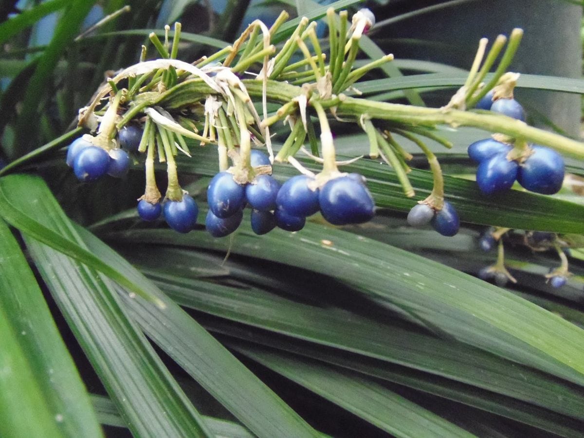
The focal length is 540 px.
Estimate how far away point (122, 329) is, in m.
0.141
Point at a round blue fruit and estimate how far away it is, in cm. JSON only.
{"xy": [346, 201], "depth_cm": 9.5}
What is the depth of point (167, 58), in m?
0.129
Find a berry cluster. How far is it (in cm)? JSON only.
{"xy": [515, 158], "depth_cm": 10.5}
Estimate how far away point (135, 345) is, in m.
0.139
